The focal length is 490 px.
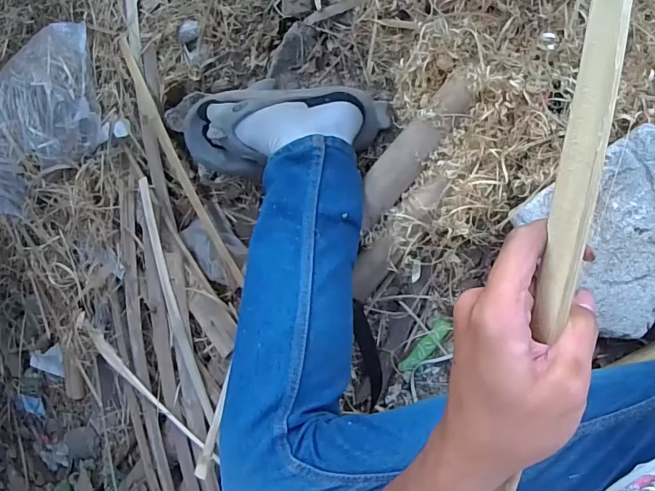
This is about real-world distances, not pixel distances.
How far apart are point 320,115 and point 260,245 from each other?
173 mm

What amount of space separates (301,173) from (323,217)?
59 millimetres

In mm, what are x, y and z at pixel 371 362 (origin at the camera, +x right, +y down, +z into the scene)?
(55, 158, 646)

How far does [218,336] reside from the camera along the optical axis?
672 millimetres

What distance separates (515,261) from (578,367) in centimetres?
5.8

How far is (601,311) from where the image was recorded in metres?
0.45

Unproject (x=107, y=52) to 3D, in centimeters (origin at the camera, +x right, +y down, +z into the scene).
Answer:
(-41.0, -32.3, 75.5)

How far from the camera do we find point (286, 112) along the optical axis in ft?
1.92

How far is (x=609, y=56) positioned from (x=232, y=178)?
638 millimetres

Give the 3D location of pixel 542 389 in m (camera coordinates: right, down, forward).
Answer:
(0.093, 0.066, 0.194)

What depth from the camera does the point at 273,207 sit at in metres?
0.54

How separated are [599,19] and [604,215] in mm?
320

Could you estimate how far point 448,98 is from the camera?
53.2 cm

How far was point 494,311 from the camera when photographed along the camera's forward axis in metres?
0.21

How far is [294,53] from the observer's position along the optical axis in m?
0.67

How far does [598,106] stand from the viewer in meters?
0.18

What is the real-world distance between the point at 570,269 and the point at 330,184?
0.36 metres

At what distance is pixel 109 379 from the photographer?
0.83m
